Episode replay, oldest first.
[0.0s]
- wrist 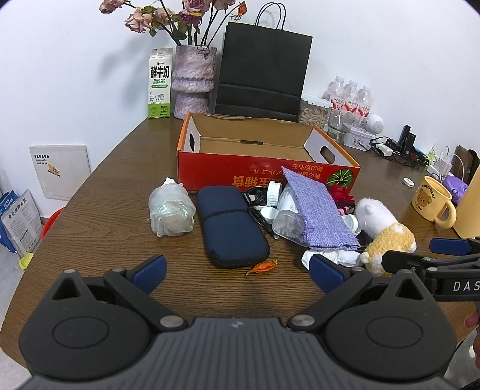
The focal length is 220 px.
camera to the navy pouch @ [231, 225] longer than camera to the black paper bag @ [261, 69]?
nope
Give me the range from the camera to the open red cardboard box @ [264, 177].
14.3 inches
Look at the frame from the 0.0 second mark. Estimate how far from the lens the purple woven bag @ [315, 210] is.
11.2 inches
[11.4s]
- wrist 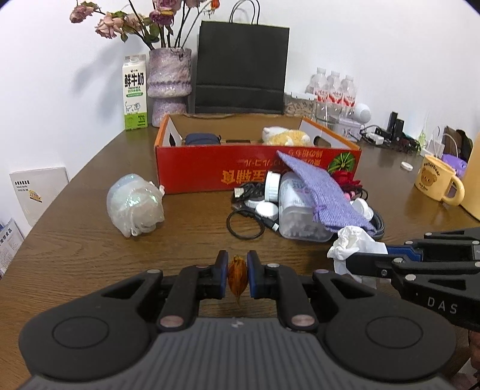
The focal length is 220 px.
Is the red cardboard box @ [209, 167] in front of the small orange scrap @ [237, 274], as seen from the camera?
nope
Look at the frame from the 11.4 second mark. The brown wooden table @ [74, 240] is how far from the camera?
8.4 inches
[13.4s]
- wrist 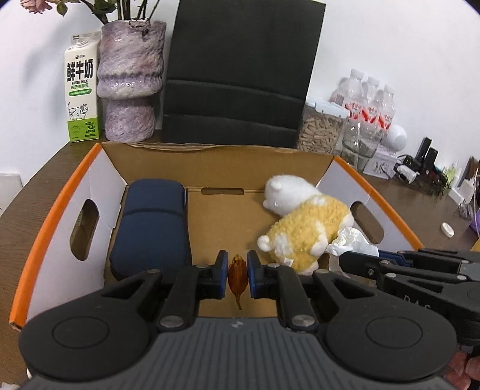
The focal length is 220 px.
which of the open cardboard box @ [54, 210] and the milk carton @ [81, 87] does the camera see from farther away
the milk carton
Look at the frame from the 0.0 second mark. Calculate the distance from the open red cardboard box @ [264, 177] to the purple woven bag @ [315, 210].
4.4 inches
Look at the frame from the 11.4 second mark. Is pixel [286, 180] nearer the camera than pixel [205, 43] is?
yep
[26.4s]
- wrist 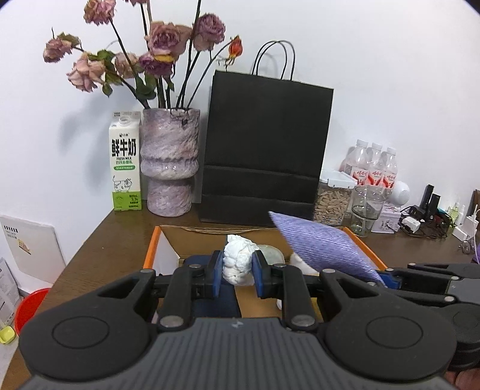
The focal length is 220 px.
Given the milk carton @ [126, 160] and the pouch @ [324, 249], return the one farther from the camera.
the milk carton
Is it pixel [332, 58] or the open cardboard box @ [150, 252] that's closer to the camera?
the open cardboard box @ [150, 252]
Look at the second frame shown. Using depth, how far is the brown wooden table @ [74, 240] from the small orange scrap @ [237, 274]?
8.4 inches
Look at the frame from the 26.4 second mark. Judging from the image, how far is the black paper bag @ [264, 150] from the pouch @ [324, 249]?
12.7 inches
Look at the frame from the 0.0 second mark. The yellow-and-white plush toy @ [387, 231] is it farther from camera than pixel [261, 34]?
nope
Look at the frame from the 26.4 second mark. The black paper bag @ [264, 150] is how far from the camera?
17.9 inches
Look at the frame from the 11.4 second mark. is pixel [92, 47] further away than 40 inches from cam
nope
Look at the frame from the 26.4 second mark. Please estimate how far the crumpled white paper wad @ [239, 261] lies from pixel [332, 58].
23.1 inches
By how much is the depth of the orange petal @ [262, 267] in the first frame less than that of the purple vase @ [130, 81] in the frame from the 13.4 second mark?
2.5 inches
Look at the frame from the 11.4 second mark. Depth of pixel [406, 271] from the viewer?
4.4 inches
